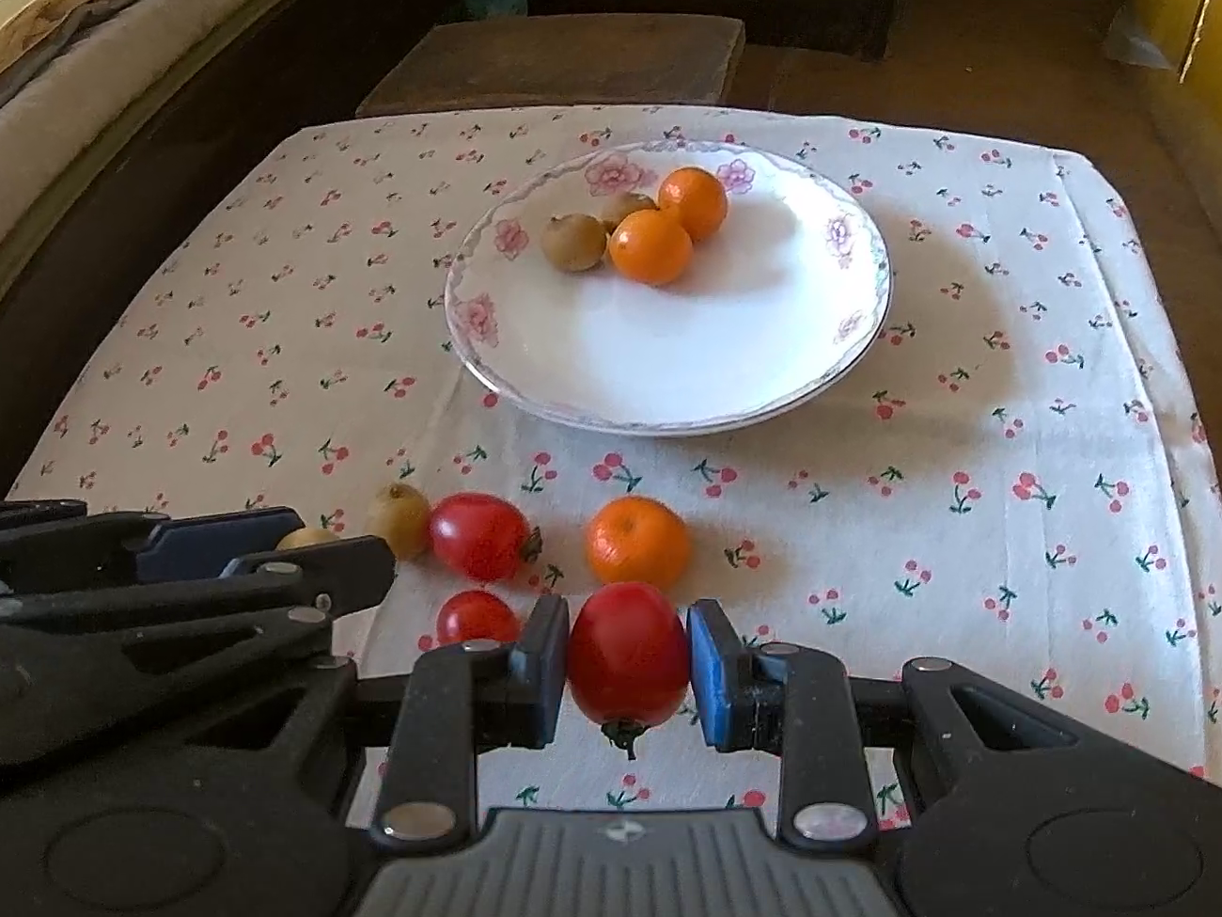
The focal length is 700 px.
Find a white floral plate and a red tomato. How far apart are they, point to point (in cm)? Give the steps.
White floral plate: pixel (775, 305), depth ≈ 29.5 cm
Red tomato: pixel (477, 534), depth ≈ 23.0 cm
Difference in the image plane ≈ 14.7 cm
Depth difference = 29.5 - 23.0 = 6.5 cm
Total distance = √(difference in the image plane² + depth difference²) = √(14.7² + 6.5²) = 16.1 cm
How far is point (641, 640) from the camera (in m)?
0.124
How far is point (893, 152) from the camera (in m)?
0.358
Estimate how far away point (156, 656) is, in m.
0.085
